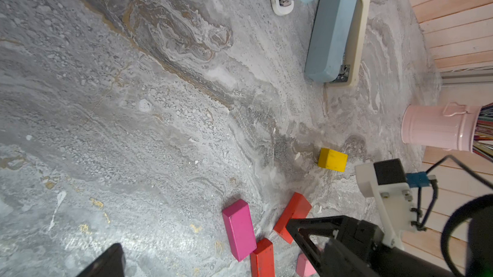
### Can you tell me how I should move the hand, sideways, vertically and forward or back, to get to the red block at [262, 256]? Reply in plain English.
47 millimeters to the right, 150 millimeters down and 97 millimeters forward, relative to the hand.

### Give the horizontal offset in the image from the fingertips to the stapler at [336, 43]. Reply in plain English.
About 134 millimeters to the right, I think.

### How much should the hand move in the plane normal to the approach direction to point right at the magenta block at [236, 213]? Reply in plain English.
The in-plane displacement from the gripper axis to the magenta block at [236, 213] amounts to 13 millimeters to the right and 82 millimeters down.

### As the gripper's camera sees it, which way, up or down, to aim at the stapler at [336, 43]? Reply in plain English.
Up, in the image.

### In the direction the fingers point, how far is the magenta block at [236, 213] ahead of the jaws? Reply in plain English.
The magenta block at [236, 213] is 97 millimeters ahead.

